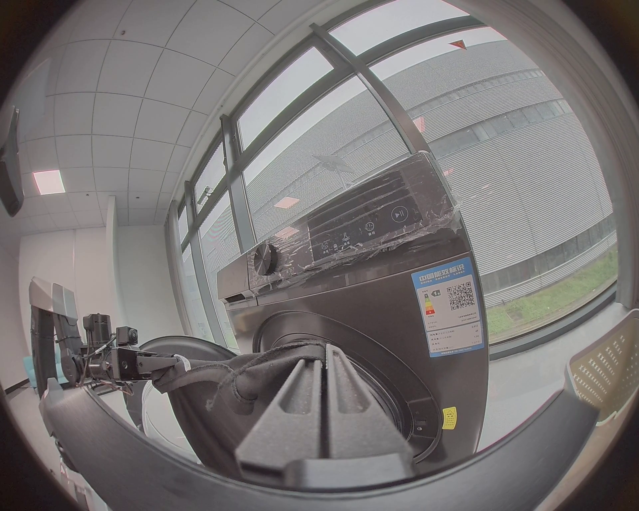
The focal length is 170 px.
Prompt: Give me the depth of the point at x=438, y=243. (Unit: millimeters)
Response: Its depth is about 158 millimeters.

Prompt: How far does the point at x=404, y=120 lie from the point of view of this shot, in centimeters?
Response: Roughly 66.3 centimeters from the viewpoint.

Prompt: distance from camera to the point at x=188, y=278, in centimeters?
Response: 262.2 centimeters or so.

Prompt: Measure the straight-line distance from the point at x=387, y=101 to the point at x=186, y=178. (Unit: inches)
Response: Somewhere around 123.6 inches.

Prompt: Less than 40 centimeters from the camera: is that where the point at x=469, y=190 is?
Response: Nope.

